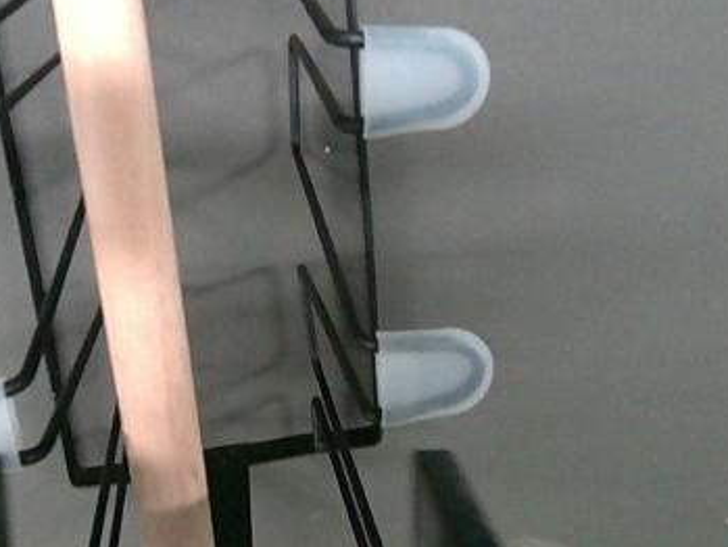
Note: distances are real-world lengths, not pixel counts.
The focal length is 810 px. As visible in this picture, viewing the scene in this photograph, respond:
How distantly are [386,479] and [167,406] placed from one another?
23.9cm

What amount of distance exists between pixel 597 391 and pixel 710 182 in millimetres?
98

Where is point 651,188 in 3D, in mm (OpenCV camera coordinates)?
(114, -34, 336)

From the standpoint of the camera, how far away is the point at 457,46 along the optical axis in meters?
0.15

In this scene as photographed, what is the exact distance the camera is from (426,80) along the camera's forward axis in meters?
0.15

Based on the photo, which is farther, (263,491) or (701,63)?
(263,491)

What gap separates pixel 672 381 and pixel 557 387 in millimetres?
51

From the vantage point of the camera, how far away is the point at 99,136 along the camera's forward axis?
11.8cm

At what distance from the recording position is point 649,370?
14.43 inches

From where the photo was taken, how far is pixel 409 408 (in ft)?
0.57

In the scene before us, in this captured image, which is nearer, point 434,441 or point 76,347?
point 76,347

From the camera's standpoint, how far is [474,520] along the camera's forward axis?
0.13 metres

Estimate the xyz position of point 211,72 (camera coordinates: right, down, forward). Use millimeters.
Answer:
(-56, -74, 287)

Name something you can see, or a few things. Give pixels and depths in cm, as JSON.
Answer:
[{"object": "rod", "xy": [122, 201], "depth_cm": 12.2}]

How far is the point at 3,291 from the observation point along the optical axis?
301 millimetres

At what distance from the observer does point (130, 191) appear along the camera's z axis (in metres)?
0.12

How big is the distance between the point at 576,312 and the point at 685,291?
0.05m
